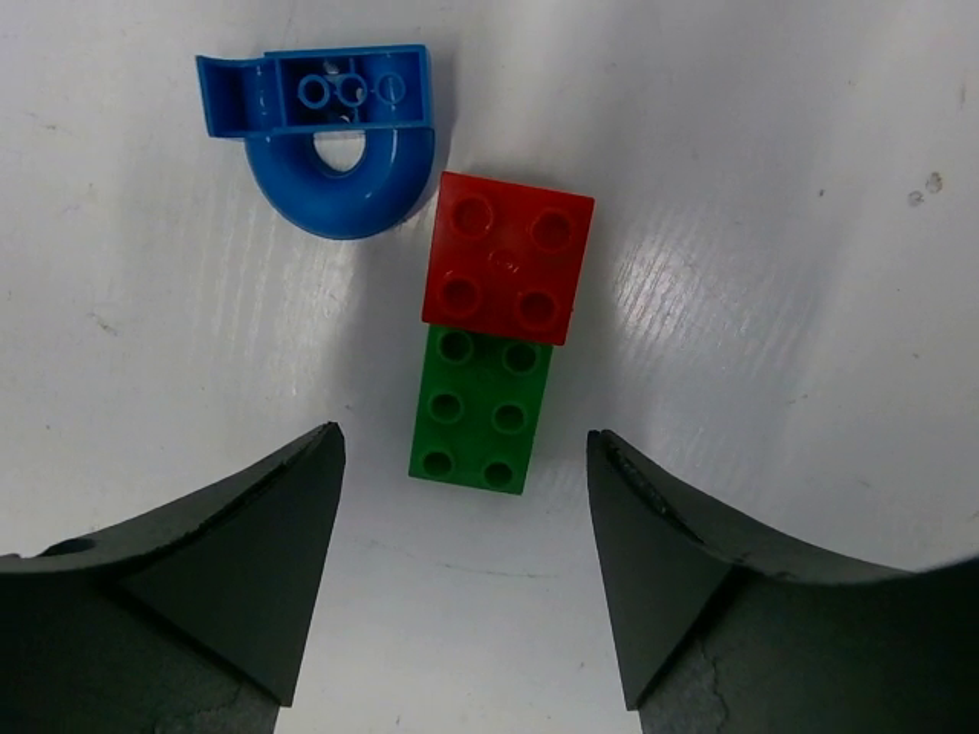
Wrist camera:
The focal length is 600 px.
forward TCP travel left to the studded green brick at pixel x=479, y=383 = 1.1 cm
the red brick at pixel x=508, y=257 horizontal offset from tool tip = right by 1.0 cm
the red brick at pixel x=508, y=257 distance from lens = 12.4 cm
